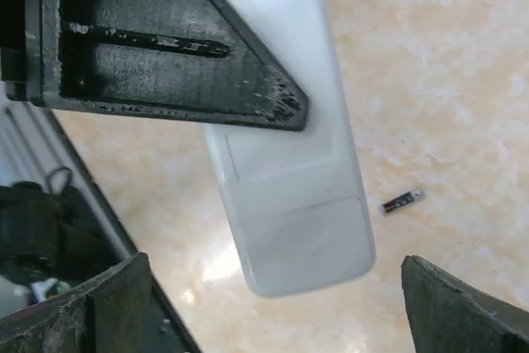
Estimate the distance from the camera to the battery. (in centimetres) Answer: Around 40.6 centimetres.
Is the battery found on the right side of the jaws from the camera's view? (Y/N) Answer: Y.
